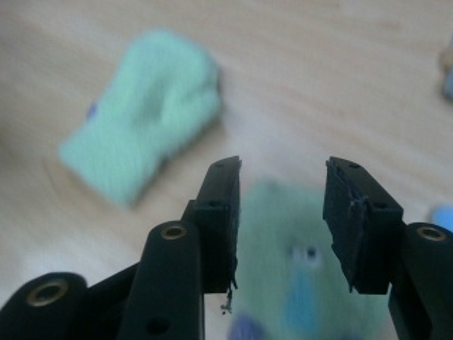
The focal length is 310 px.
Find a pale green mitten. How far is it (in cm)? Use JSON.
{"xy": [159, 102], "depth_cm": 18.5}
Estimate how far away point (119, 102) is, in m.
0.19
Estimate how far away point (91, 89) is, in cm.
21.6
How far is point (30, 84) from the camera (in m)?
0.22
